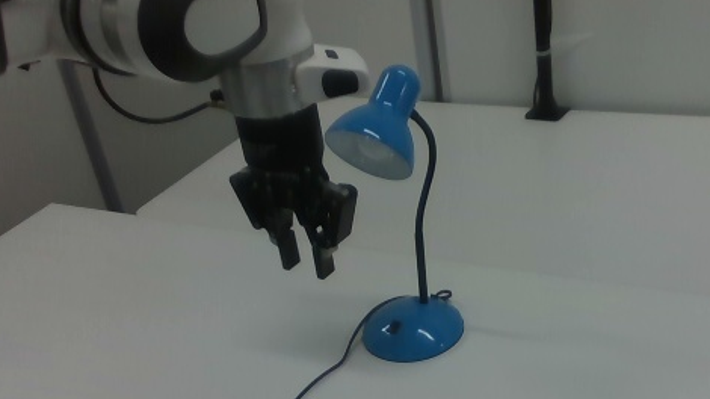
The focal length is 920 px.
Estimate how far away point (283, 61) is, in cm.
76.8
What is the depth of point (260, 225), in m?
0.912
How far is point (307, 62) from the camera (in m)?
0.783
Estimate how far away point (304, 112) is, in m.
0.825
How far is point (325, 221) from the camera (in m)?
0.886
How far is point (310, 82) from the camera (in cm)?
78.8
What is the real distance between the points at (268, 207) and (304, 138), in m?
0.096
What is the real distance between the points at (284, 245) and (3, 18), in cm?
32.9
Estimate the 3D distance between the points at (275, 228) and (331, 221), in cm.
7.8
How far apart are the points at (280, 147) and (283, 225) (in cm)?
11.9
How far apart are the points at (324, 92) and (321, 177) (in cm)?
8.4
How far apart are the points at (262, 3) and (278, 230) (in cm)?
24.2
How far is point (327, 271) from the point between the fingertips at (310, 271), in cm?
3.1
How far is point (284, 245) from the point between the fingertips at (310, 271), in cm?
3.7
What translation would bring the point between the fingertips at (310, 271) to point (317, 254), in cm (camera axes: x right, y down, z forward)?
1.2, -1.5, -3.7
